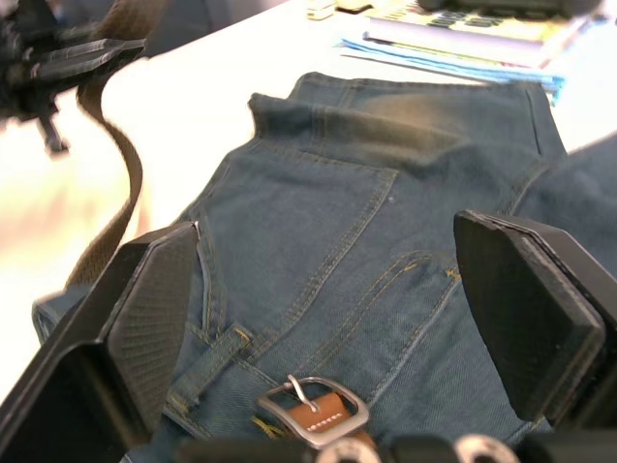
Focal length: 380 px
Please report the distance between the lens and the surface at column 252, row 386. [centimetres]
Approx. 19.6 centimeters

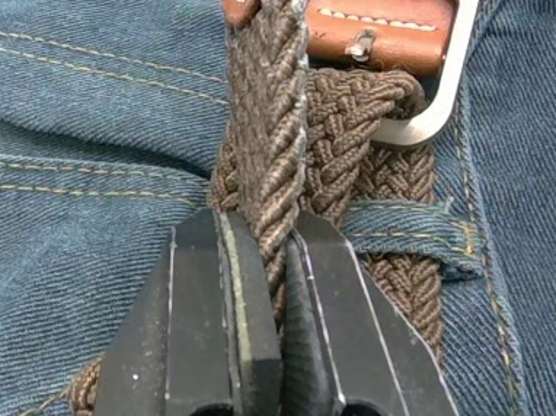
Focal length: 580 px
Please report the distance between the lens and the braided belt @ column 272, row 127. [centimetres]
Approx. 7.8 centimeters

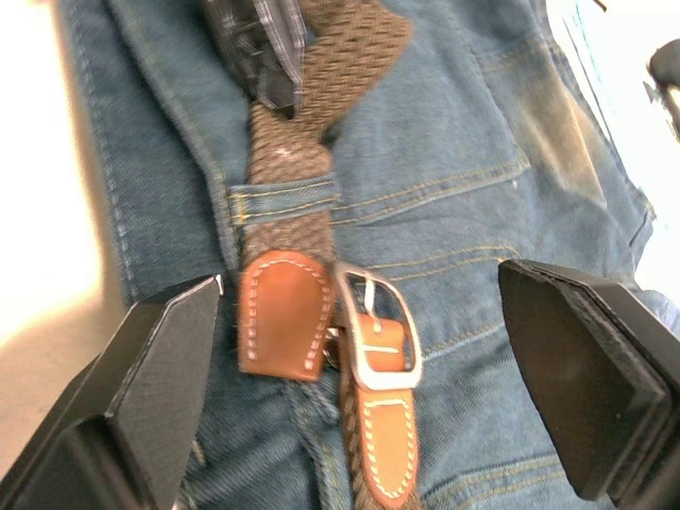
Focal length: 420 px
Please report the distance between the lens and the surface at column 83, row 118. [centimetres]
Approx. 11.3 centimeters

